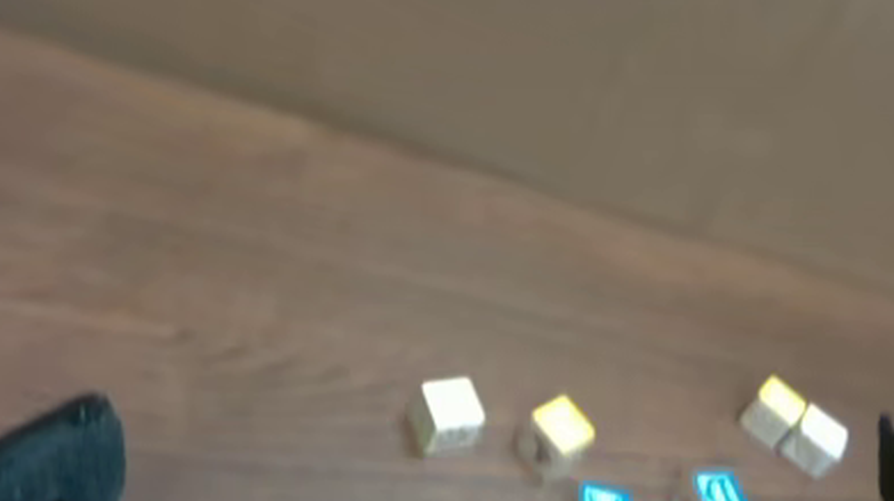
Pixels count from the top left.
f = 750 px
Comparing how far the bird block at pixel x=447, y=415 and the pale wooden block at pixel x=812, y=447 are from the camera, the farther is the pale wooden block.
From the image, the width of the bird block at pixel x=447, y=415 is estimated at two inches.
